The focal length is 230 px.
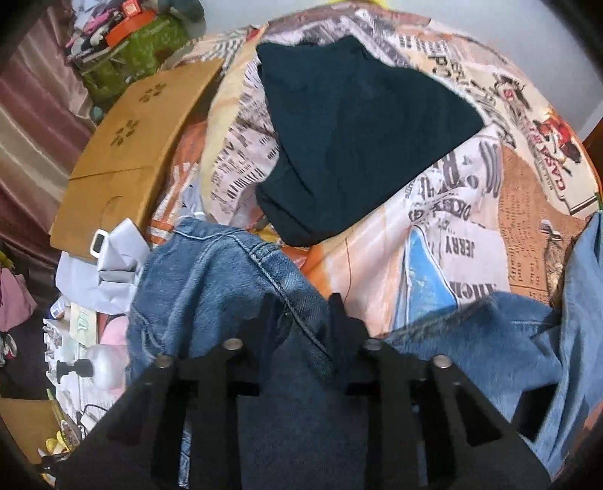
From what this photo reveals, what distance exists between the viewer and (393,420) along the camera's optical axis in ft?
0.145

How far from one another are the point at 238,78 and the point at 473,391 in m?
0.455

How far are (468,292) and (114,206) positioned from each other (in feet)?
1.493

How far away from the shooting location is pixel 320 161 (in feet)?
0.768

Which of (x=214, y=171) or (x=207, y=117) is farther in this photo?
(x=207, y=117)

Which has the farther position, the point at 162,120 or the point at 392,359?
the point at 162,120

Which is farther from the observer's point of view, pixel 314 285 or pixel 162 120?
pixel 162 120

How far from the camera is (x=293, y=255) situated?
0.227m

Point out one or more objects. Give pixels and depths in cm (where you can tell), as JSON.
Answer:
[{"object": "folded dark garment", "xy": [362, 132], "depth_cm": 22.7}, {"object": "white bottle", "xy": [102, 366]}, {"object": "wooden lap board", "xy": [128, 150], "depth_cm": 31.6}]

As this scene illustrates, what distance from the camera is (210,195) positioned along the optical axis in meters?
0.251

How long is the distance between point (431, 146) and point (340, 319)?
7.19 inches

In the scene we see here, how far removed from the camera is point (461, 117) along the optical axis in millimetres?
168

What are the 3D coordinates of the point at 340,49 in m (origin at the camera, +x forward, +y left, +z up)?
(0.271, -0.061, 0.311)

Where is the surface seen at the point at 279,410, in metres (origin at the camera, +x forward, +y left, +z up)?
(0.090, 0.011, -0.080)

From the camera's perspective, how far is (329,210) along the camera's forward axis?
21.2 centimetres

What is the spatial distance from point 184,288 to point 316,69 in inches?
12.77

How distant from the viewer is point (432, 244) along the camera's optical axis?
145 mm

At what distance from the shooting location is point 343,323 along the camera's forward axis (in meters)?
0.092
